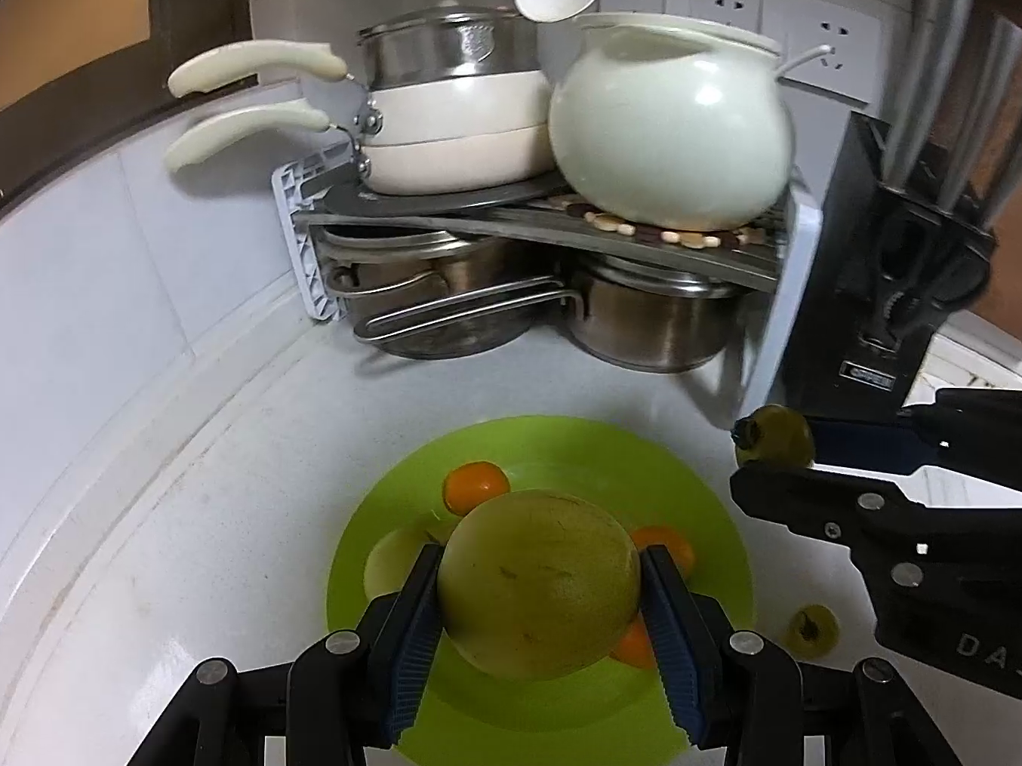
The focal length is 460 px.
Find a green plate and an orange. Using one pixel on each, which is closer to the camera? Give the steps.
Green plate: pixel (576, 736), depth ≈ 17.3 cm
Orange: pixel (471, 484), depth ≈ 24.8 cm
Depths: 17.3 < 24.8
Answer: green plate
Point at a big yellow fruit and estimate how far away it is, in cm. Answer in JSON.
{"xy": [538, 572], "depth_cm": 8.9}
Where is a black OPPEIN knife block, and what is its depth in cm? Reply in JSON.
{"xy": [894, 263], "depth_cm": 19.1}
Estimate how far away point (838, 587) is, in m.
0.23
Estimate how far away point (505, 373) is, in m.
0.36
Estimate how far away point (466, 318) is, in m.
0.30
